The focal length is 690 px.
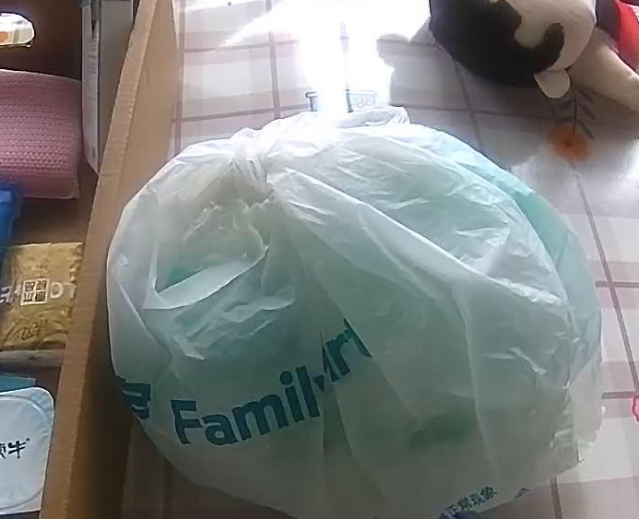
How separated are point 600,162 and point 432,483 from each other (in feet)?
0.847

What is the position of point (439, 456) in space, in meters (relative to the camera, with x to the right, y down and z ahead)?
(0.040, 0.063, 0.217)

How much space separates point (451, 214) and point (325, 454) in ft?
0.276

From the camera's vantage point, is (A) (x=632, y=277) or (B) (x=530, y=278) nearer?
(B) (x=530, y=278)

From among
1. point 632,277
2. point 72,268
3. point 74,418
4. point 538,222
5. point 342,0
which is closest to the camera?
point 74,418

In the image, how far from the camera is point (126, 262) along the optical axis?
0.662ft

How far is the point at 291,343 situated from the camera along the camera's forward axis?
0.662ft

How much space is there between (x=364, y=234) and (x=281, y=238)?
0.078 ft

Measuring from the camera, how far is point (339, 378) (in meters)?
0.208

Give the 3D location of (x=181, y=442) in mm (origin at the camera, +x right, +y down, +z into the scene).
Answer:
(-41, 55, 201)

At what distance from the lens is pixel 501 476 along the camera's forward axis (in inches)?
8.87

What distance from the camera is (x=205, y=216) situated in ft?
0.664

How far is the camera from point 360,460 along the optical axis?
0.700 feet

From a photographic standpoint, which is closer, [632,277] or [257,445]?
[257,445]

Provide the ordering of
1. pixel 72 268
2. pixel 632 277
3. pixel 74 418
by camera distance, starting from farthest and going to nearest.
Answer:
pixel 632 277 > pixel 72 268 > pixel 74 418

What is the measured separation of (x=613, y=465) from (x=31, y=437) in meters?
0.251

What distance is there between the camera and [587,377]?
236 mm

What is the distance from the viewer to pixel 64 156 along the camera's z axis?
0.313m

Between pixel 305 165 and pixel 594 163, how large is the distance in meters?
0.254

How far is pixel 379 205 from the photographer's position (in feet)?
0.684

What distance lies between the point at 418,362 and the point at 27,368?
157mm

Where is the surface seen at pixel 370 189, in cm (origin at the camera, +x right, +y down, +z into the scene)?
(1.5, -2.1, 20.9)

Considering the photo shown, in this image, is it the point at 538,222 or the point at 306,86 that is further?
the point at 306,86
